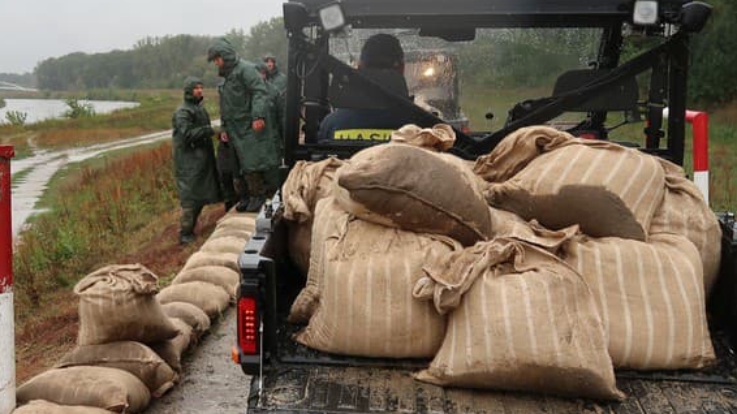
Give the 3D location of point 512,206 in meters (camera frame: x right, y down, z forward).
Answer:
(0.51, 0.00, 3.09)

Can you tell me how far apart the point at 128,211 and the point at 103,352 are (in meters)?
8.31

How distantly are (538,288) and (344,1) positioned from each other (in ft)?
6.29

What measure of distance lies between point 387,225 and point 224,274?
3135mm

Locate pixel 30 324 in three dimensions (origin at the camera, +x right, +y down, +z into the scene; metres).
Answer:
(-2.62, 0.91, 6.48)

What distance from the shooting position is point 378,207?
2795 mm

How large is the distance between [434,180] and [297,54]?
1.39m

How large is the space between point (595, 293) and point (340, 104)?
1783 mm

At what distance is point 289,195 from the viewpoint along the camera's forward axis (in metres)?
3.36

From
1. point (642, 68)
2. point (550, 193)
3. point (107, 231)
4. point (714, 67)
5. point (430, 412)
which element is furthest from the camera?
point (714, 67)

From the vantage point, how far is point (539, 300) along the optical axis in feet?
8.11

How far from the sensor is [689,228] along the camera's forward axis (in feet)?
10.0

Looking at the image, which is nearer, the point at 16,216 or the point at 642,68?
the point at 642,68

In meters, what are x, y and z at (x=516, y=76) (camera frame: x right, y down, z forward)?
(0.71, -0.63, 4.19)

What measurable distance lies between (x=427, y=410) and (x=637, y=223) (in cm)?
100

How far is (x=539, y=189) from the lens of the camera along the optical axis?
2989mm

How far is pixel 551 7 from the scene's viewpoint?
3.83m

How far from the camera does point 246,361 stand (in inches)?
105

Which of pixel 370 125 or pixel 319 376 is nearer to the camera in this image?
pixel 319 376

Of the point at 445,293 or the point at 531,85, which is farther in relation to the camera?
the point at 531,85

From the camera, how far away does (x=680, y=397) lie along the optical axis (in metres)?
2.57

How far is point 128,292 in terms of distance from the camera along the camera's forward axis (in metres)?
3.90

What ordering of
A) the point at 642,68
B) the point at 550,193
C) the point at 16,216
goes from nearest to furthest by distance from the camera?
the point at 550,193 < the point at 642,68 < the point at 16,216
